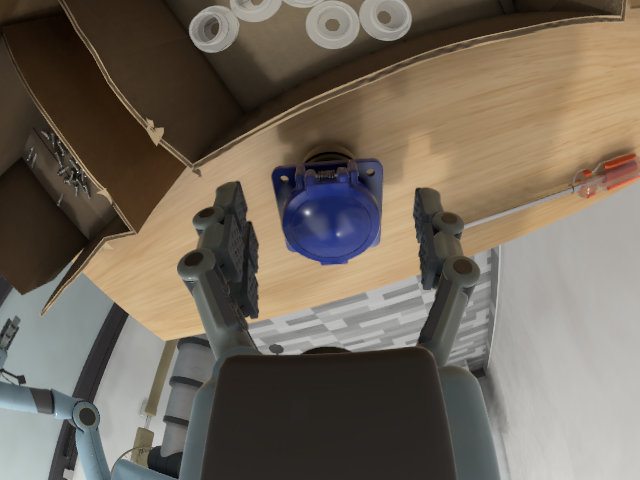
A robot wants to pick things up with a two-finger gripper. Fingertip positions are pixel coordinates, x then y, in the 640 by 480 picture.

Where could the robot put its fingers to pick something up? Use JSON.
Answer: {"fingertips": [[262, 200], [397, 194]]}

